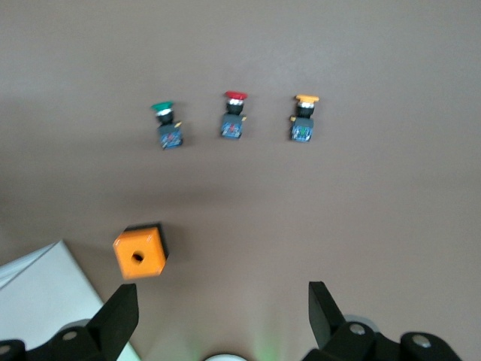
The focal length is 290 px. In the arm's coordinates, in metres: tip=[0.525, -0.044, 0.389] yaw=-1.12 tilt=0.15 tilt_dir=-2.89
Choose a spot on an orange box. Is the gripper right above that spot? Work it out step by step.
Orange box: at (140, 254)
Going straight down, the gripper lands at: (240, 158)
Offset right in the picture: about -0.191 m
Offset up in the picture: about -0.173 m
Picture right, in the arm's axes = (cos(yaw), sin(yaw)) = (cos(-1.12), sin(-1.12)) = (0.436, -0.900)
Picture up, in the arm's axes = (-sin(yaw), cos(yaw)) = (0.900, 0.436)
Move = offset right * picture right + offset up * picture up = -0.191 * (0.436, -0.900) + (-0.173) * (0.900, 0.436) = (-0.239, 0.096) m
Target = tip + move = (0.525, -0.044) + (-0.239, 0.096) = (0.286, 0.052) m
Length of the move = sqrt((-0.239)^2 + 0.096^2) = 0.258 m
Lined up (within 0.02 m)? 0.258 >= 0.02, so no
